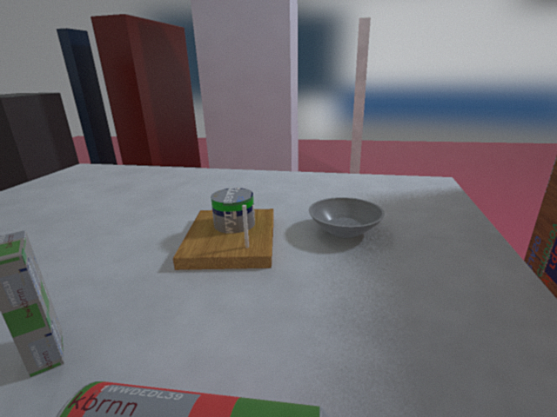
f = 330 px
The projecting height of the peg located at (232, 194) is 0.042 m.
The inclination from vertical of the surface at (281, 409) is 63°.
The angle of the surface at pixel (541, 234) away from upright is 0°.
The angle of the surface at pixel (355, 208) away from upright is 42°.
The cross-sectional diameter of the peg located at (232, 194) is 0.054 m.
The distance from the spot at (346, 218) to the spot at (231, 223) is 0.163 m.
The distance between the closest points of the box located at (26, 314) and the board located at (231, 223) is 0.115 m.
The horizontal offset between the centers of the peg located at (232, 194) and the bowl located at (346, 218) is 0.147 m.
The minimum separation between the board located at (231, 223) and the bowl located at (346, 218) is 0.050 m.
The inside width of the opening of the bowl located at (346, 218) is 0.091 m.
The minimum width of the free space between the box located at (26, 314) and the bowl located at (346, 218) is 0.279 m.
